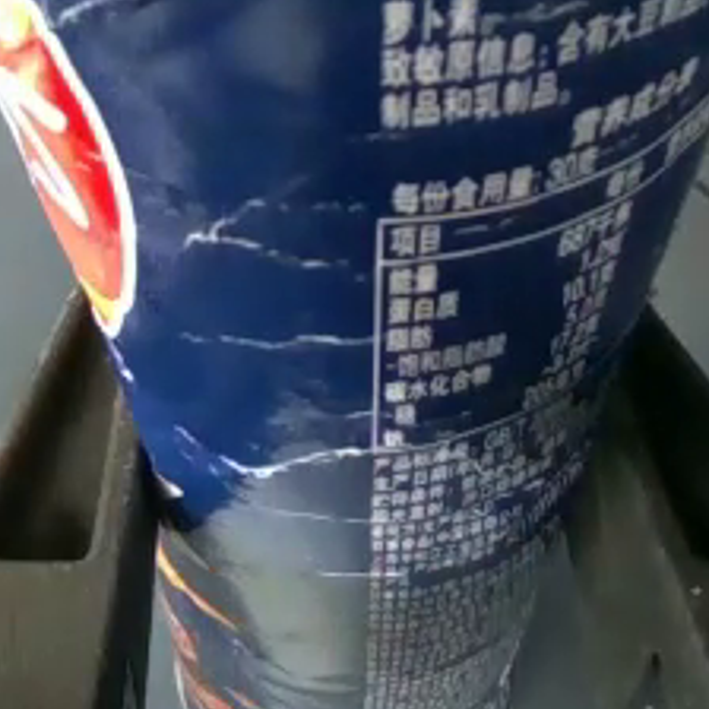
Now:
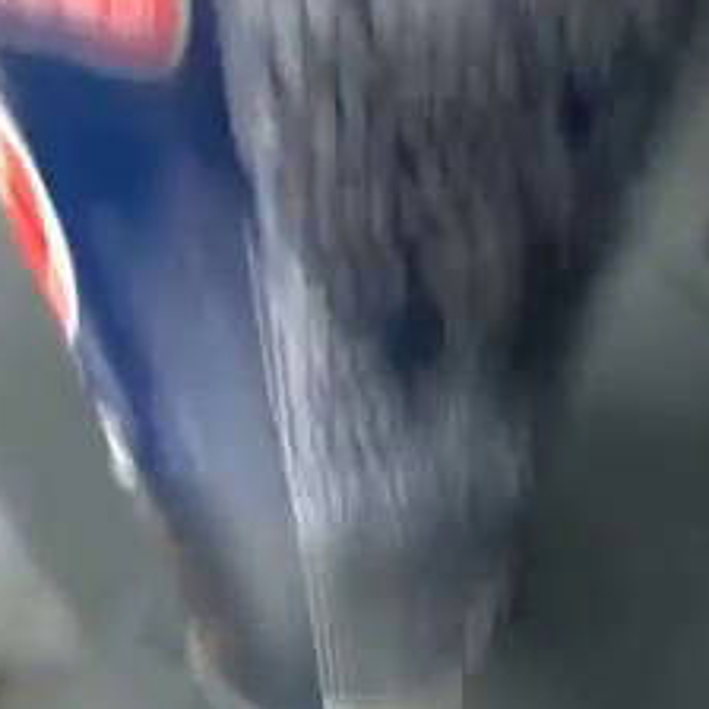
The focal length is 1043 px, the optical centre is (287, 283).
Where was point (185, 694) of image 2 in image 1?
out of view
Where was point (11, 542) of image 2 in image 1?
out of view
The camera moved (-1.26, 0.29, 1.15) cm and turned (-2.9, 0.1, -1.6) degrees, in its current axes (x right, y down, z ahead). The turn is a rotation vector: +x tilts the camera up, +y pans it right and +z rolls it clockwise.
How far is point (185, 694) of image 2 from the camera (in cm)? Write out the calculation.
Same point in image 1: out of view, so can't triangulate
Estimated depth: about 22.2 cm
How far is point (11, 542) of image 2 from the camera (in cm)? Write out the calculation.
Same point in image 1: out of view, so can't triangulate
Estimated depth: about 24.6 cm
